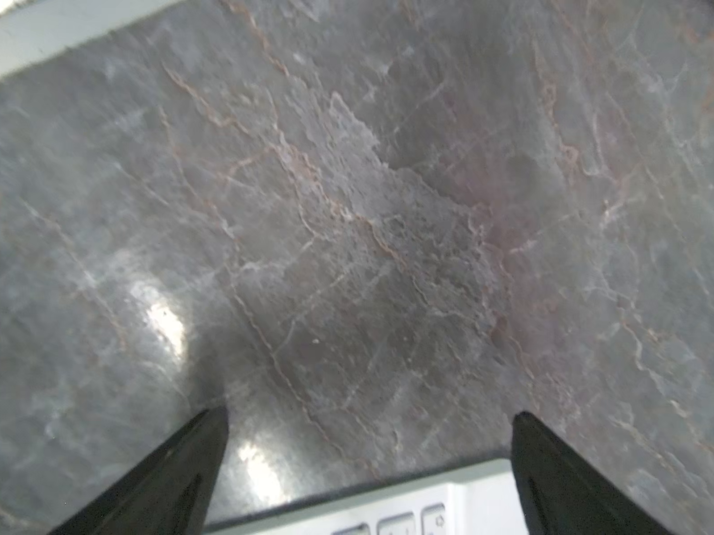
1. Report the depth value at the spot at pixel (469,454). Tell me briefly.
It's about 116 mm away.
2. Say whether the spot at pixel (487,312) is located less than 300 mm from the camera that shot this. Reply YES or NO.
YES
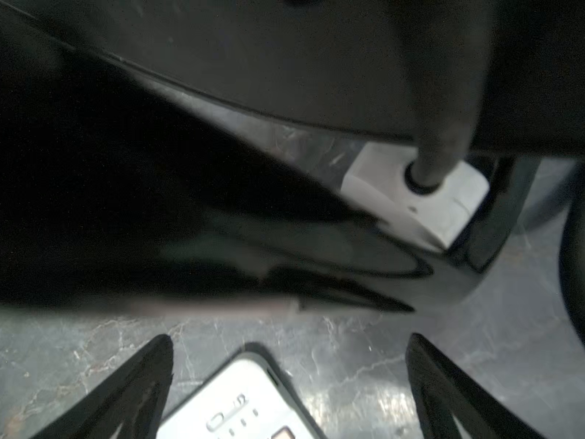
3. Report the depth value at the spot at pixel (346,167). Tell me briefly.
It's about 116 mm away.
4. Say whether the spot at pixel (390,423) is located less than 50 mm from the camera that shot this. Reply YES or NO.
NO
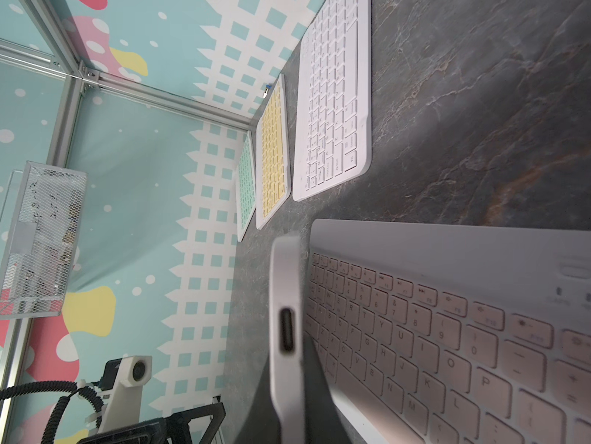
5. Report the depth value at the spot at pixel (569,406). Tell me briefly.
It's about 98 mm away.
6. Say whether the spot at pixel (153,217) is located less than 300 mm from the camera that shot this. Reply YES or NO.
NO
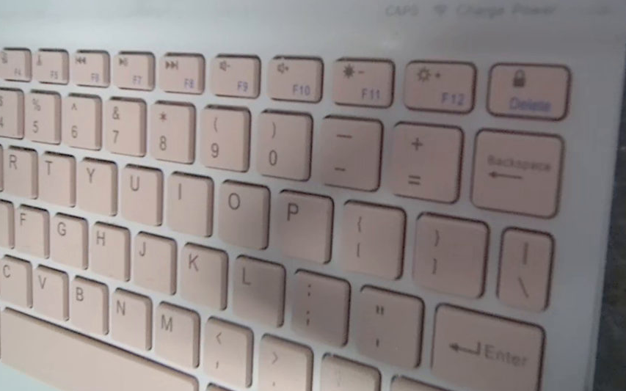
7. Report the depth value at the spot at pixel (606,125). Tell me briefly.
It's about 85 mm away.
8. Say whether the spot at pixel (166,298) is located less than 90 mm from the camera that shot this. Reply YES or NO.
NO
